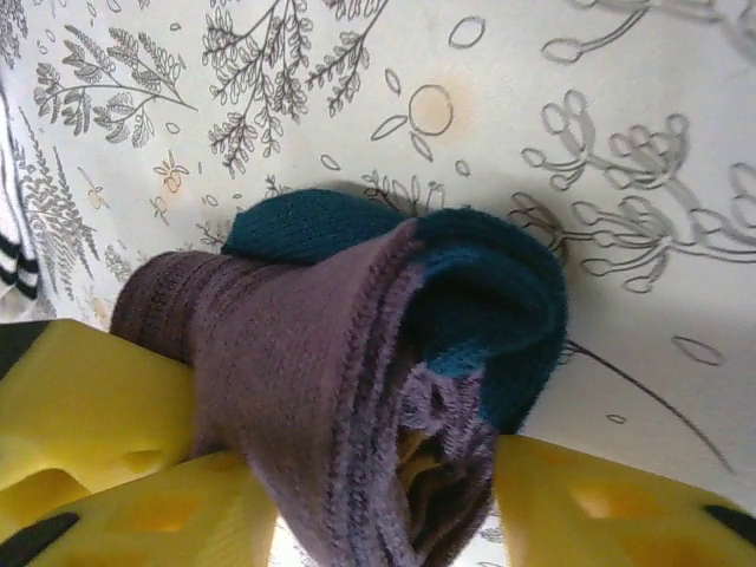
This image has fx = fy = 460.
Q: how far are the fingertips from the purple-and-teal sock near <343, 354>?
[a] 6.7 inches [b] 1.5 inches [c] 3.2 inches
b

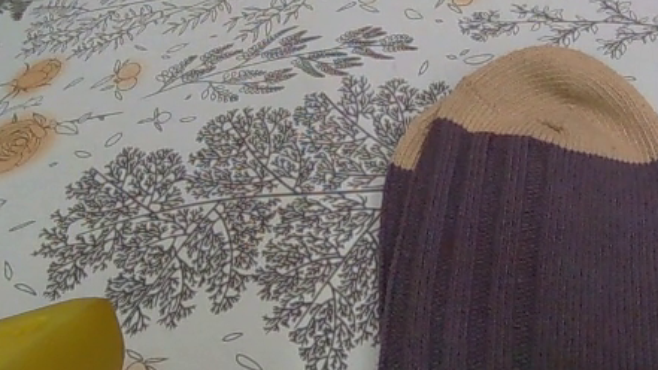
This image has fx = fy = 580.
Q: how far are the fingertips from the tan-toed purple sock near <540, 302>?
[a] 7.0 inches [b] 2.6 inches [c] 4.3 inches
b

